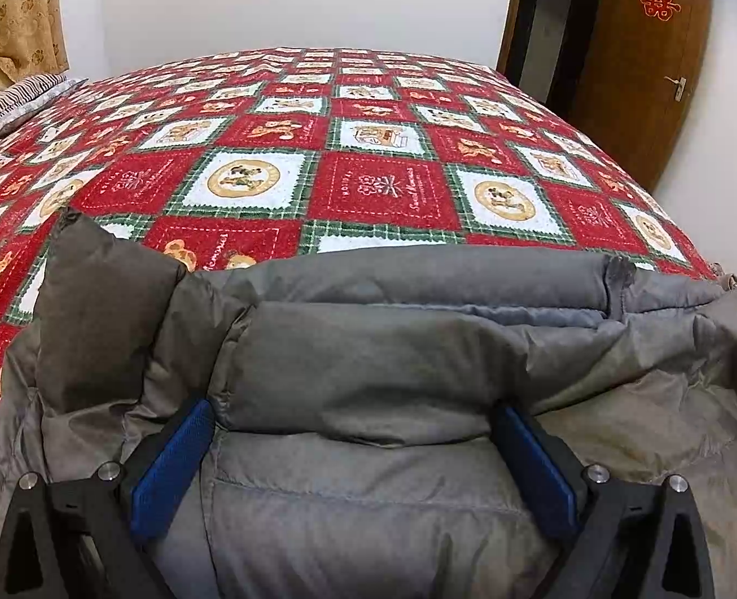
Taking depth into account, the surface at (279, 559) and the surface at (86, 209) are 0.25 m apart.
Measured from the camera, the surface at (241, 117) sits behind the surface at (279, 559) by 0.23 m.
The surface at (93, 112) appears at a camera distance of 0.38 m.
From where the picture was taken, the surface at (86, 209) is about 0.17 m away.
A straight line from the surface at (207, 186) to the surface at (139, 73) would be 1.01 m long.
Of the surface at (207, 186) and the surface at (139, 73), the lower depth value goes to the surface at (207, 186).
